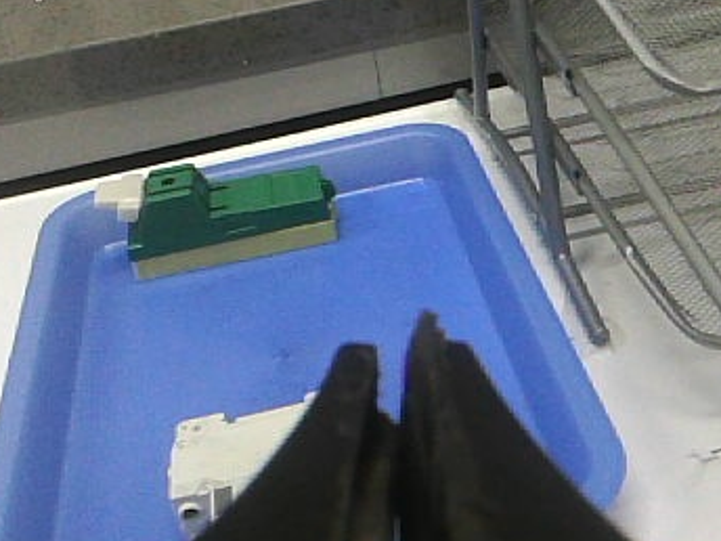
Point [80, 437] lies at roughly 50.5 cm from the camera.
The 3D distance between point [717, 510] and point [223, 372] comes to 24.2 cm.
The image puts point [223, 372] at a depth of 52.5 cm.
